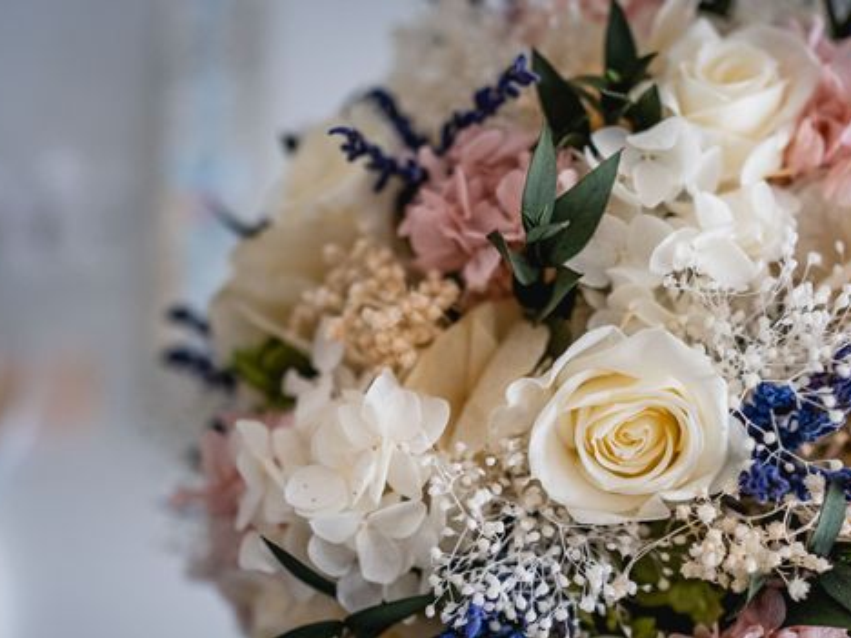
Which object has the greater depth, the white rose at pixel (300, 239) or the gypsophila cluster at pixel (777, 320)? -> the white rose
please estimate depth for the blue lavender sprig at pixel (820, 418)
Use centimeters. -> 34.4cm
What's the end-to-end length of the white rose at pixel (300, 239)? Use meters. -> 0.078m
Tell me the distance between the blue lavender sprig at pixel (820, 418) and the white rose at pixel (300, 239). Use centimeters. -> 15.2cm
